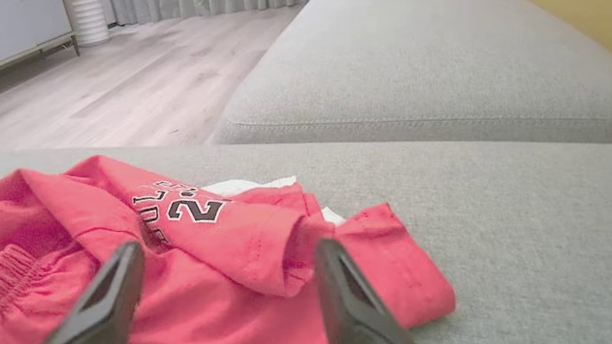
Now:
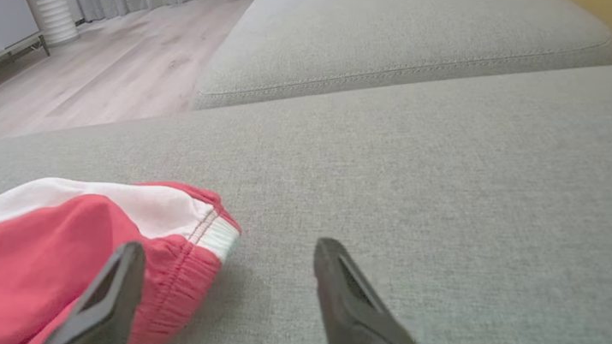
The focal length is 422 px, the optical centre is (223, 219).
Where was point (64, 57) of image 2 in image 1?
[94, 59]
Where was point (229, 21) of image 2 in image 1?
[260, 38]
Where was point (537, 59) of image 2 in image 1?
[588, 124]
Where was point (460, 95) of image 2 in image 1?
[512, 168]
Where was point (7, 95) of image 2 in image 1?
[33, 91]
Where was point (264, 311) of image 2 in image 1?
out of view
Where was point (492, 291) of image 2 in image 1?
out of view
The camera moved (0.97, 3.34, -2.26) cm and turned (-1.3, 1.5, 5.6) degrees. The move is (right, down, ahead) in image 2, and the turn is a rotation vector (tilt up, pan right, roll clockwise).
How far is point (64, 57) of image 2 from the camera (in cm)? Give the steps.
In image 1: (94, 59)
Lens distortion: small
Corrected for the turn = (94, 59) rotated by (1.3, -1.5, -5.6) degrees = (65, 61)
Shift in y = 61 − 57 = 4 px, too small to triangulate
Depth ≈ 272.4 cm
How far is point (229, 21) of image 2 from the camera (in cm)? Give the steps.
In image 1: (260, 38)
Lens distortion: small
Corrected for the turn = (260, 38) rotated by (1.3, -1.5, -5.6) degrees = (231, 25)
Shift in y = 25 − 21 = 4 px, too small to triangulate
Depth ≈ 250.8 cm
